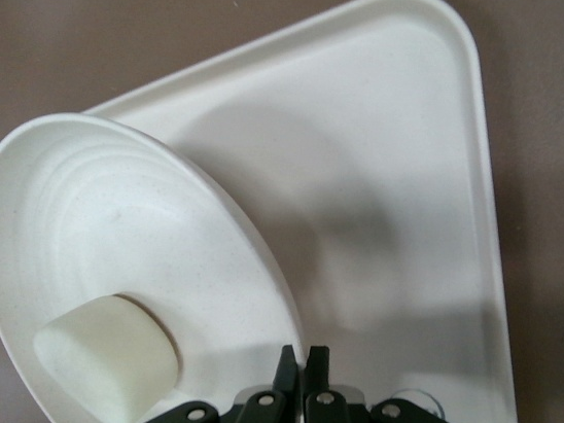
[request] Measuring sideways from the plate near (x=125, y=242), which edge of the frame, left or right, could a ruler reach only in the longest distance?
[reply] Right
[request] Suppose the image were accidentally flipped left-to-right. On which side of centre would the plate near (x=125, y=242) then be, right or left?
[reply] Right
